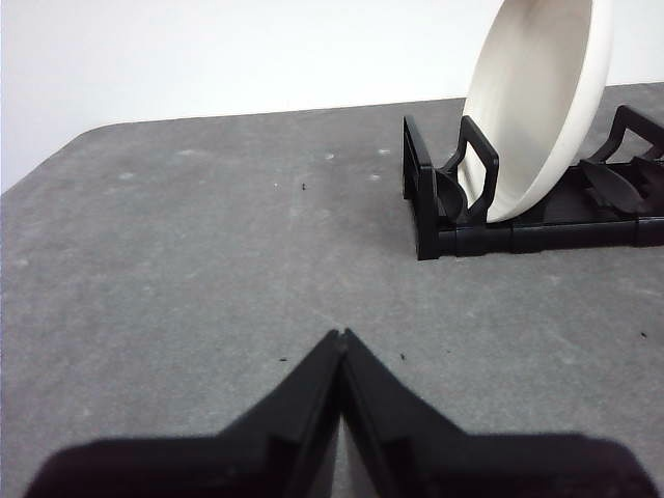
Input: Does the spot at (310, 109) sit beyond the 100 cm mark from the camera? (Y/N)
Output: N
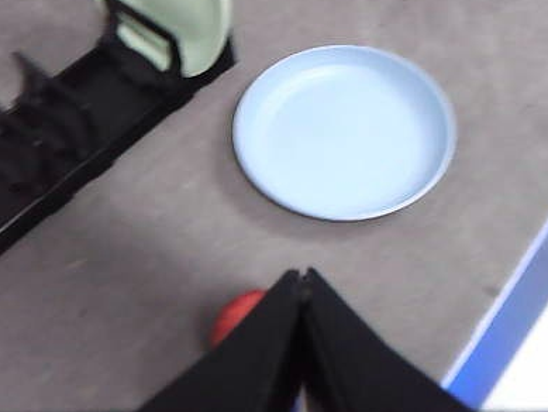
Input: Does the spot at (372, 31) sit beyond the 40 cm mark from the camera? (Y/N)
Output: Y
